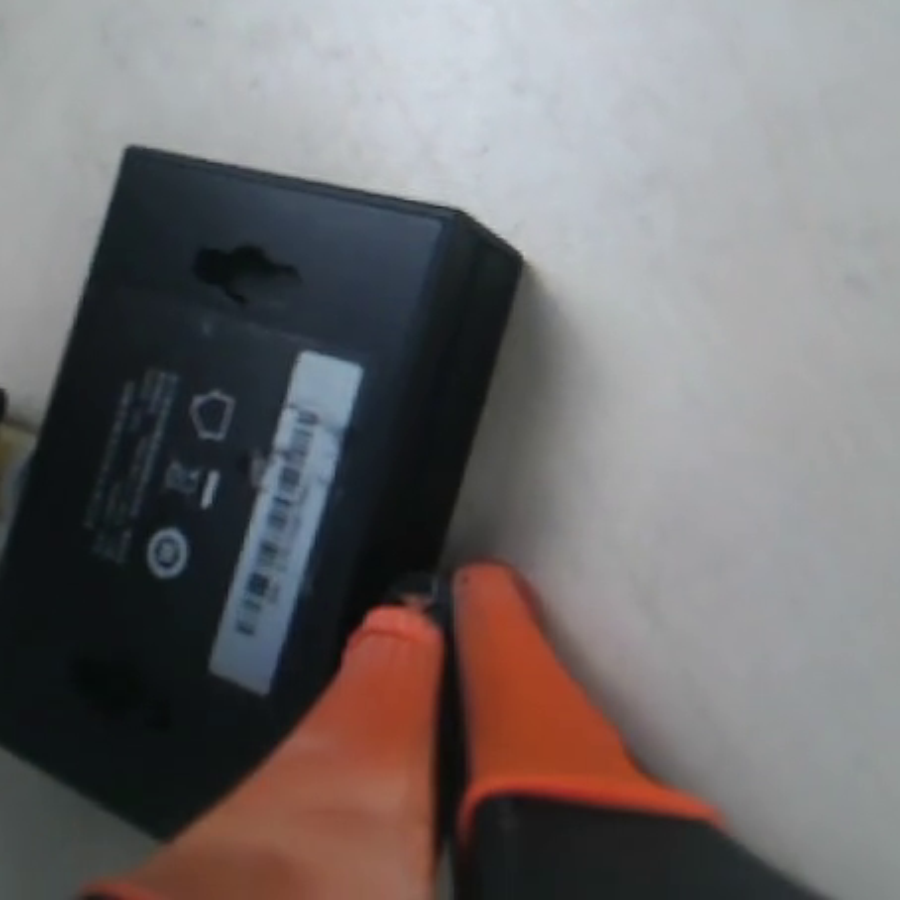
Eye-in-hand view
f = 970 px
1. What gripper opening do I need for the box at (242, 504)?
5.3 cm.
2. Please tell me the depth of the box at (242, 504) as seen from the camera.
11.2 cm.
